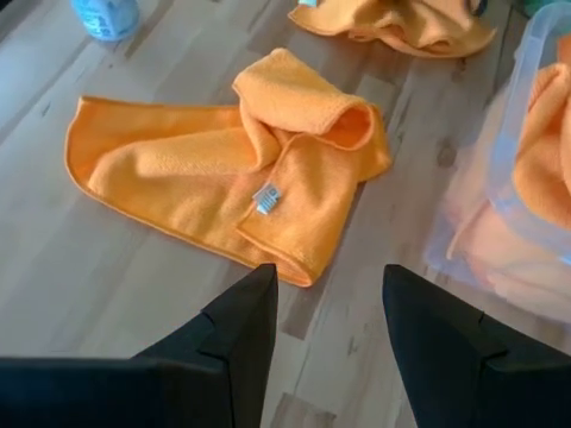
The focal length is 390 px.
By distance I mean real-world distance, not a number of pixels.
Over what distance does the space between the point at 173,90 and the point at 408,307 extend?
1.179ft

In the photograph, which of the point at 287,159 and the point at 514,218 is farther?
the point at 287,159

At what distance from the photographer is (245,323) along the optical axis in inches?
2.70

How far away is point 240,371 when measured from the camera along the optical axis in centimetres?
6.2

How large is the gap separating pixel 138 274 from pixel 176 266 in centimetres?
3.0

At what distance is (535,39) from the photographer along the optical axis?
0.245m

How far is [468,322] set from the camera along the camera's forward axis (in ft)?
0.226

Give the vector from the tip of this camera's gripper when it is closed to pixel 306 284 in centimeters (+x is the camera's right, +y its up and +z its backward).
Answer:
(0.3, -3.8, -20.6)

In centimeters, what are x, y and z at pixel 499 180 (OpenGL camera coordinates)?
(11.6, 1.8, -20.5)

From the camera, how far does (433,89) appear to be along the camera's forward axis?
41.2 centimetres

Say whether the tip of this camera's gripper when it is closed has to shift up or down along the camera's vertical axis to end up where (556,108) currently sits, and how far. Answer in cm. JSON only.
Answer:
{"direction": "up", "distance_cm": 8.8}

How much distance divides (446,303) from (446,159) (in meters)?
0.337

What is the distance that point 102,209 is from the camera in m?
0.334

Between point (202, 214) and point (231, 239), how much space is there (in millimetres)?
34

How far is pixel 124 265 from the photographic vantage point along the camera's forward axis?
1.046 ft

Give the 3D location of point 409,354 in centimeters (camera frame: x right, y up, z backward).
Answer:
(2.8, -3.2, -8.5)

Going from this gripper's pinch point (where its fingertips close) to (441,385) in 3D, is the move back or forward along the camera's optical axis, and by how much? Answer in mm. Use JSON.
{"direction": "back", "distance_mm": 38}

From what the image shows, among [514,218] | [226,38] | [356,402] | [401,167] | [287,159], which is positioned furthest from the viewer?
[226,38]

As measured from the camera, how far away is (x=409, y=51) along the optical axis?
42.6cm

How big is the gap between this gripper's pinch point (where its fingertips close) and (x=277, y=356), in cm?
21.5

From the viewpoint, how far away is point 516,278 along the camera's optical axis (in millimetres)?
285

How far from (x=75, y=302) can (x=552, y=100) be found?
37.0 centimetres

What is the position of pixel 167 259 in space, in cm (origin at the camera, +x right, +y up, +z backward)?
(-9.8, -3.8, -32.3)

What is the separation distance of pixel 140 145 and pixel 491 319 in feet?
1.049

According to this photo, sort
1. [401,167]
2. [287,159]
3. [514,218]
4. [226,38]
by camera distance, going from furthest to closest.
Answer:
[226,38]
[401,167]
[287,159]
[514,218]

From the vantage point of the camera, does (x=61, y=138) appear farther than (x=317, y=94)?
Yes

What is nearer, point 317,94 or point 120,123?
point 317,94
